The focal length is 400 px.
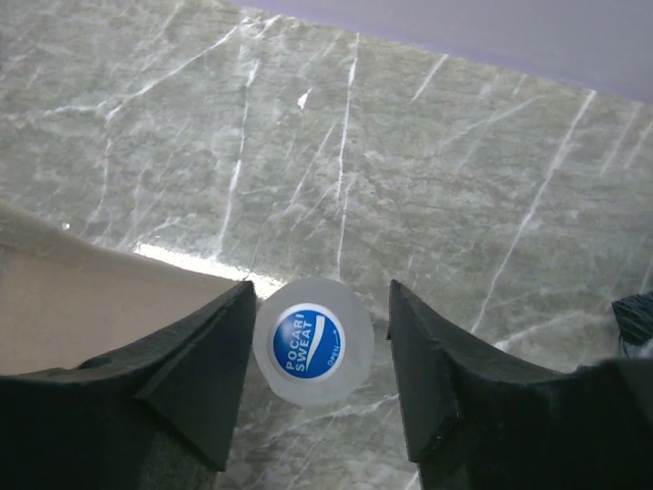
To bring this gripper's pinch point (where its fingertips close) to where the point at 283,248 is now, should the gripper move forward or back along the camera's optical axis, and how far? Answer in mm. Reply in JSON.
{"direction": "forward", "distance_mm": 216}

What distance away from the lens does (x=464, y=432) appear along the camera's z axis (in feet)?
0.21

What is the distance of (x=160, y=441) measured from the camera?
2.86 inches

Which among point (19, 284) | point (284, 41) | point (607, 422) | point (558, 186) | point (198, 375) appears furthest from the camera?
point (284, 41)

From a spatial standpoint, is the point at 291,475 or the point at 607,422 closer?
the point at 607,422

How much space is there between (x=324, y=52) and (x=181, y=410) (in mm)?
397

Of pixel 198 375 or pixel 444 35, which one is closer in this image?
pixel 198 375

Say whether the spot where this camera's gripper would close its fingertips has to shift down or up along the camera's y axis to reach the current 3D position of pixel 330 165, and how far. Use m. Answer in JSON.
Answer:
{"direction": "up", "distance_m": 0.091}

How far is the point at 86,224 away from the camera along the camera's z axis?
14.69 inches

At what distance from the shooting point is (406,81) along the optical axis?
0.40 metres

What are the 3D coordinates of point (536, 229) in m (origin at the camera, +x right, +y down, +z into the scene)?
(0.185, -0.012, 0.365)

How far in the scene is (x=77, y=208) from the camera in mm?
376

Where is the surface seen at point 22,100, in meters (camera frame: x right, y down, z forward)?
(-0.314, -0.143, 0.400)

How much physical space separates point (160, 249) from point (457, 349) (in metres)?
0.34

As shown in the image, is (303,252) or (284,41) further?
(284,41)

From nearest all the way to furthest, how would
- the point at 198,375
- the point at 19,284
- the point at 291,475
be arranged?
the point at 198,375 < the point at 19,284 < the point at 291,475

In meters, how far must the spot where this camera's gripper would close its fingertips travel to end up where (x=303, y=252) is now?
0.22

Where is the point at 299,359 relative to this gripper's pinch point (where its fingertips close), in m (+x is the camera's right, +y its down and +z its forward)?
(-0.007, 0.024, -0.005)

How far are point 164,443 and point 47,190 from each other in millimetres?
400

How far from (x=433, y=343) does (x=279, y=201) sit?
0.989 ft

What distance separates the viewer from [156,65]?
40.5cm

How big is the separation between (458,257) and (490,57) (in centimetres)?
20.5

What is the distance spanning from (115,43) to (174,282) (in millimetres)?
320

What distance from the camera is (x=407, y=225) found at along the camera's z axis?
0.37m

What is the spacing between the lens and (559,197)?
371 mm

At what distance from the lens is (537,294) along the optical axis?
0.35 meters

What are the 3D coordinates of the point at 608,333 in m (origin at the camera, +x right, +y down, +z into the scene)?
(0.239, 0.079, 0.345)
